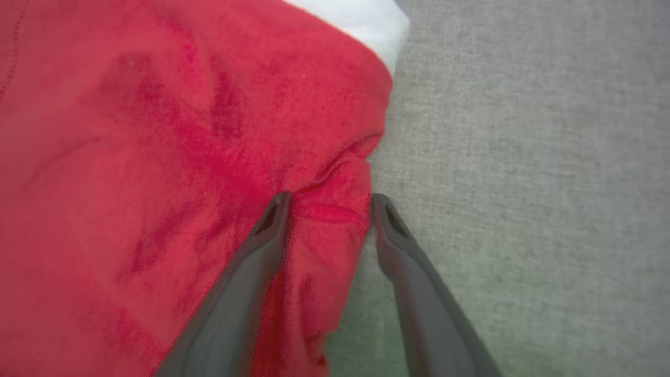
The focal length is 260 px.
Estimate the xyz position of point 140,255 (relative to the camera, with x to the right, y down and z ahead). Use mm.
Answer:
(-80, 29, 104)

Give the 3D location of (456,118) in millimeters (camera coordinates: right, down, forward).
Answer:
(50, -27, 103)

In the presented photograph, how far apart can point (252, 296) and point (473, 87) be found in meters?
0.113

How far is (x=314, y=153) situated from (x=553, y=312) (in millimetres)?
101

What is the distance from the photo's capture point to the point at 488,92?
0.104 metres

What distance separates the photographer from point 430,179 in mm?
99

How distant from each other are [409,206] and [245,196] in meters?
0.067

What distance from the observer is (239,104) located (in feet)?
0.373

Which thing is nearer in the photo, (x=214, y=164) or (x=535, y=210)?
(x=535, y=210)

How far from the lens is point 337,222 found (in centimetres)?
9.9

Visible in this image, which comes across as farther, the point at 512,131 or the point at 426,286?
the point at 512,131

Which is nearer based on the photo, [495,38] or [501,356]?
[501,356]

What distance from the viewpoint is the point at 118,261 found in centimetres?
10.1

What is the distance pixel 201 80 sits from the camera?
0.112 m

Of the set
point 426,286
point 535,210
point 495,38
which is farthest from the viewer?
point 495,38

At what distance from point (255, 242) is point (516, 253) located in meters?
0.089

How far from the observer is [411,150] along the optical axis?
0.337ft

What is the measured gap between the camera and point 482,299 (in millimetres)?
87

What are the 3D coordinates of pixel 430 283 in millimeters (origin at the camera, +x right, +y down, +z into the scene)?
(26, 26, 68)

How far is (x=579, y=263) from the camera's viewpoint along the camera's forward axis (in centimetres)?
8.5

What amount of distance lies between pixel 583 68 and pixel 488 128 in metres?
0.050

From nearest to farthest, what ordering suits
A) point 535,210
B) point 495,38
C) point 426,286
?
point 426,286 < point 535,210 < point 495,38

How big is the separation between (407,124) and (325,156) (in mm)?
36
